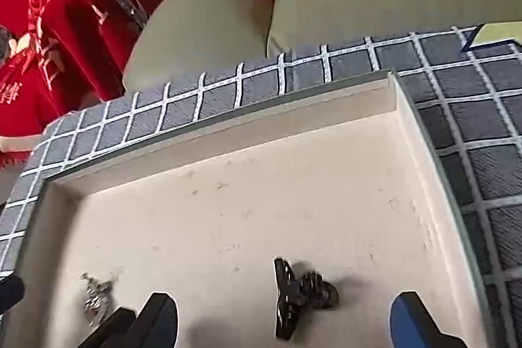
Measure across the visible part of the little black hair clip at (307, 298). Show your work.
True size ≈ 3.1 cm
Edges: (277, 299), (339, 298)
Size in pixels = √((339 − 277)² + (299 − 298)²) = 62 px
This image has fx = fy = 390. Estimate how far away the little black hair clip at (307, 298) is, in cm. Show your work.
Depth = focal length × true size / size in pixels = 390 × 3.1 / 62 = 19.5 cm
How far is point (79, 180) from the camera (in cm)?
29.5
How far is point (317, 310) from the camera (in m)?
0.192
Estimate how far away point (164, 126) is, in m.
0.340
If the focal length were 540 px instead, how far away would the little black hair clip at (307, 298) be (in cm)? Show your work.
Depth = focal length × true size / size in pixels = 540 × 3.1 / 62 = 27.0 cm
